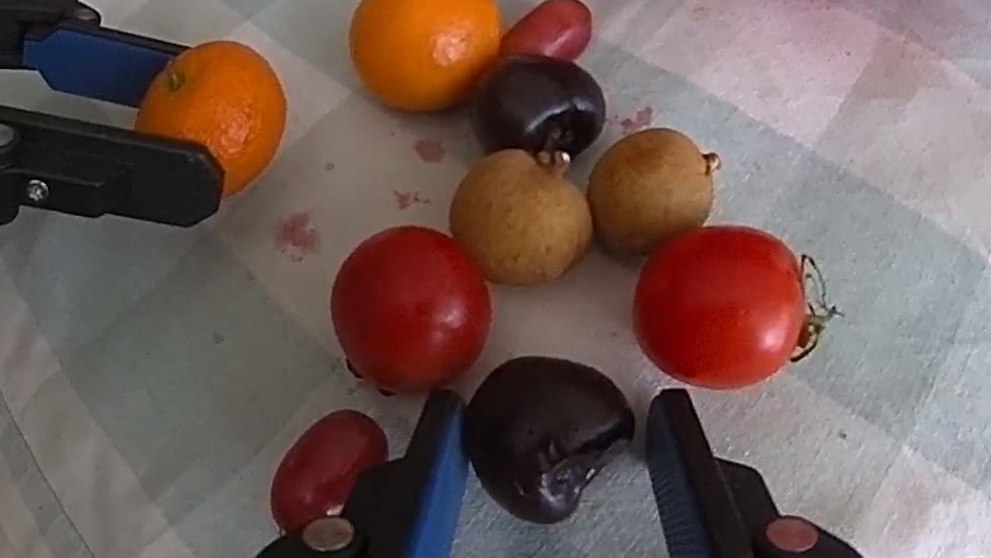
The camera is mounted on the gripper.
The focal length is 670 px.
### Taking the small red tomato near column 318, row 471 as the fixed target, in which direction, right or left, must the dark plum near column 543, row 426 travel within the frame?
Left

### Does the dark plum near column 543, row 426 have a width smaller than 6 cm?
Yes

